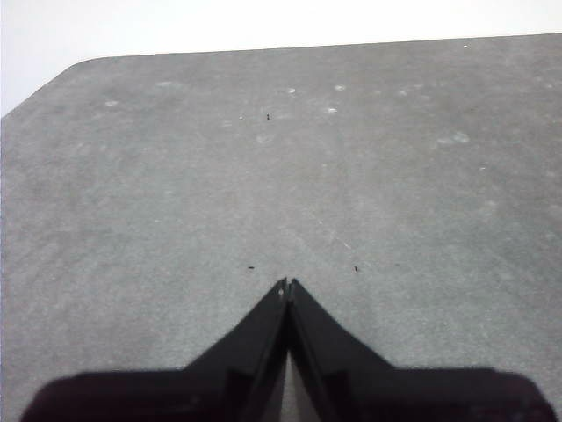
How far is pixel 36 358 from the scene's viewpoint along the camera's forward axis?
0.229 m

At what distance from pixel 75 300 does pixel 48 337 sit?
2.8 cm

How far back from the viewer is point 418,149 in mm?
393

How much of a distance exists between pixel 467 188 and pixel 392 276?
0.126 meters

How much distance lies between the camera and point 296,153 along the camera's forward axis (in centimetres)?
40.2

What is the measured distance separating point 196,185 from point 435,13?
0.532 metres

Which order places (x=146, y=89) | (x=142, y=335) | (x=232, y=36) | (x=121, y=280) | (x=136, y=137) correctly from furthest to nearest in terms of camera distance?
1. (x=232, y=36)
2. (x=146, y=89)
3. (x=136, y=137)
4. (x=121, y=280)
5. (x=142, y=335)

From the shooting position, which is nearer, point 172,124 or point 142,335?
point 142,335

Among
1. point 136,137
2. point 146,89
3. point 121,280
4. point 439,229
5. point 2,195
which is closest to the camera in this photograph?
point 121,280

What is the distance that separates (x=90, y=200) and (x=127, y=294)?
0.423ft

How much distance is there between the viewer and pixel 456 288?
25.3cm

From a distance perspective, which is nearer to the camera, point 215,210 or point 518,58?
point 215,210

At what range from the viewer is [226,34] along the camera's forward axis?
2.232ft

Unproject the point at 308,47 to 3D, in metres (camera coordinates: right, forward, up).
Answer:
(0.036, 0.684, 0.282)

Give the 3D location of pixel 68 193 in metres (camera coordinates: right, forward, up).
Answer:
(-0.199, 0.364, 0.016)

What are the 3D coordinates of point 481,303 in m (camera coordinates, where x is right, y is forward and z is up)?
(0.118, 0.244, -0.056)

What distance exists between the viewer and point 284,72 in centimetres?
59.0

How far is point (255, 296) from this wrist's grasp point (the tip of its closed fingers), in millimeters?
129

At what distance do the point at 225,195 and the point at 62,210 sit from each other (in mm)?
139

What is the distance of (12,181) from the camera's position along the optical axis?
0.386 metres

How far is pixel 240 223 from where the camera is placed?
0.317 meters

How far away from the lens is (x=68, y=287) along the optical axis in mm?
272

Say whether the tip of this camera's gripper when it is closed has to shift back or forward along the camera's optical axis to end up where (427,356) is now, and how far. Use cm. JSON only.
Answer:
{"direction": "forward", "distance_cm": 8.5}

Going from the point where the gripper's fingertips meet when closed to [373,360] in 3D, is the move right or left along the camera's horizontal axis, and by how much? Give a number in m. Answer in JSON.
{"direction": "right", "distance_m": 0.018}

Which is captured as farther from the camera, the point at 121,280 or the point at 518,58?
the point at 518,58

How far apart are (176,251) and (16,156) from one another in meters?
0.263

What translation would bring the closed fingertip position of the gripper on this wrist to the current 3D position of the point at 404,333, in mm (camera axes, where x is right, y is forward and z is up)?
(67, 97, -43)
